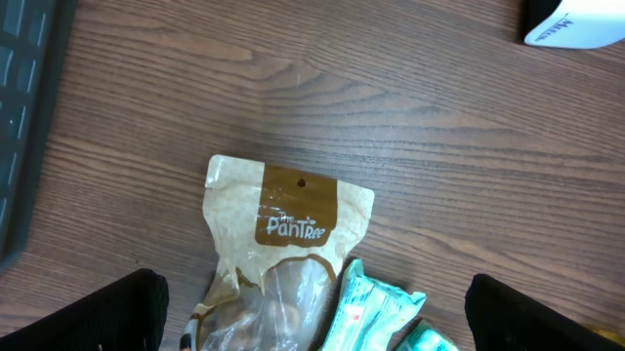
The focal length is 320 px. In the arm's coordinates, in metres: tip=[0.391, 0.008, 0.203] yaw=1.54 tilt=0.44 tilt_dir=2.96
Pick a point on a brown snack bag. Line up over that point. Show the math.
Brown snack bag: at (288, 219)
Spot straight below the gripper: (297, 214)
Gap right in the picture: about -0.007 m
Gap up in the picture: about -0.003 m
Picture right, in the arm's axes = (cos(yaw), sin(yaw)) = (cos(1.54), sin(1.54)) = (0.031, 1.000)
Picture up, in the arm's axes = (-sin(yaw), cos(yaw)) = (-1.000, 0.031)
Move = gap right * picture right + gap up * picture up = -0.007 * (0.031, 1.000) + (-0.003) * (-1.000, 0.031) = (0.003, -0.007) m
Target = tip + move = (0.391, 0.008) + (0.003, -0.007) = (0.394, 0.001) m
Distance to move = sqrt(0.003^2 + (-0.007)^2) = 0.008 m
Lined up before the move (within 0.02 m)? 0.008 < 0.02, so yes
